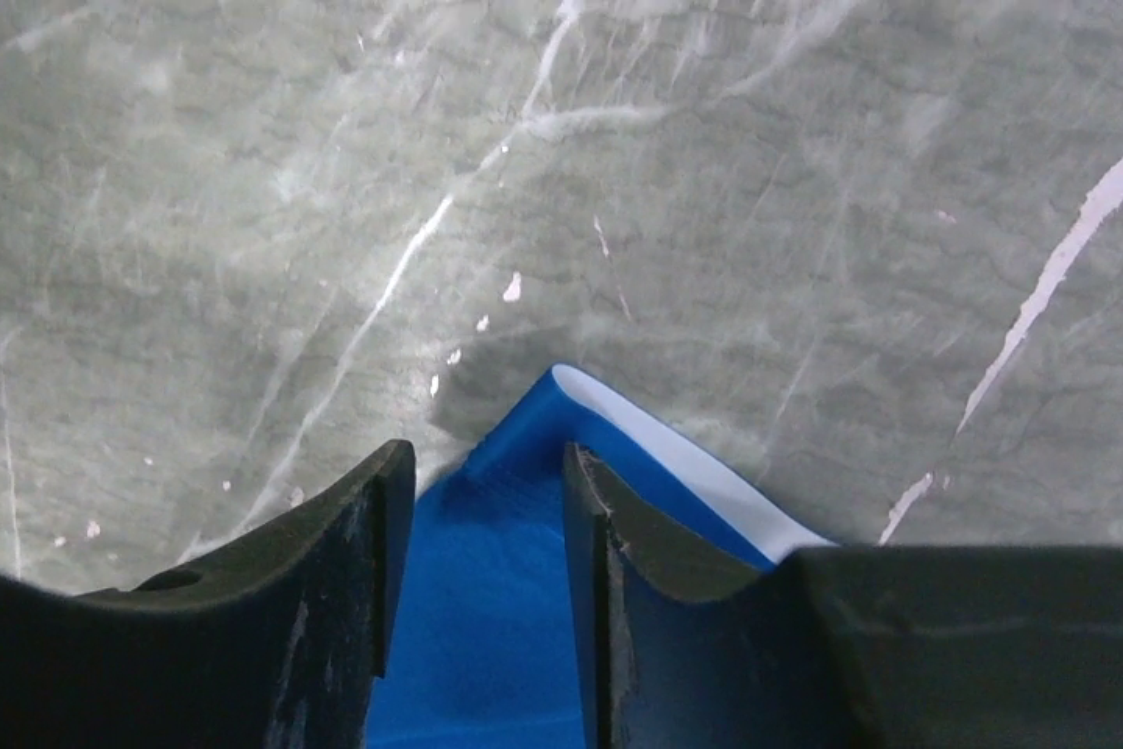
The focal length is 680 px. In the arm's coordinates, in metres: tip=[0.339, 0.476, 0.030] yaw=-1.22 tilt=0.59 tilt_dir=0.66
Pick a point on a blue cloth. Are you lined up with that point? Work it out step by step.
Blue cloth: pixel (476, 690)
Spot straight below the gripper: (498, 439)
Gap right in the image: about -0.005 m
Gap up in the image: about -0.069 m
Image right, in the arm's axes = (cos(yaw), sin(yaw)) = (cos(-1.22), sin(-1.22)) = (0.344, -0.939)
Image up, in the arm's axes = (-sin(yaw), cos(yaw)) = (0.939, 0.344)
Move = gap right * image right + gap up * image up = -0.005 * (0.344, -0.939) + (-0.069) * (0.939, 0.344) = (-0.067, -0.019) m
New position = tip + move = (0.339, 0.476) + (-0.067, -0.019) = (0.272, 0.457) m
Distance to move = sqrt((-0.067)^2 + (-0.019)^2) = 0.070 m
Lined up (within 0.02 m)? 0.070 >= 0.02, so no
